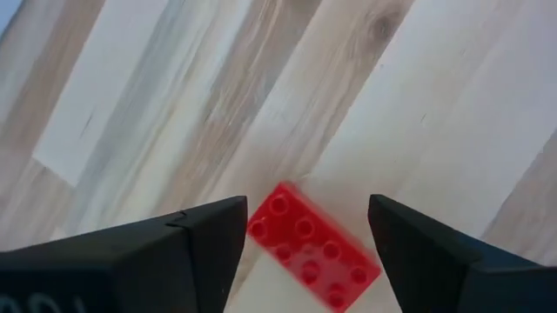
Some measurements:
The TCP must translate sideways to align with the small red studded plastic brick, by 0.5 cm right.
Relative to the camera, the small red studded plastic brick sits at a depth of 13.3 cm.
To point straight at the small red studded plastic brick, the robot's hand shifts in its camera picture down.
